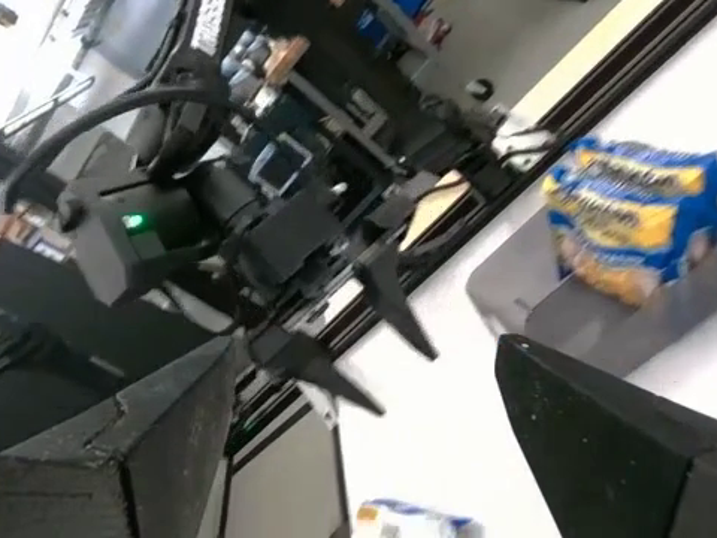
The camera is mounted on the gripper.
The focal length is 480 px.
The grey tray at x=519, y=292 lies ahead of the gripper tips, along the gripper axis, by 34.6 cm.
Counting only the direction the gripper points, the blue-and-yellow Maruchan packet at x=635, y=195 is ahead of the jaw tips by 24.4 cm.
For the fingers to line up with the blue-and-yellow Maruchan packet at x=635, y=195, the hand should shift 21.7 cm right.
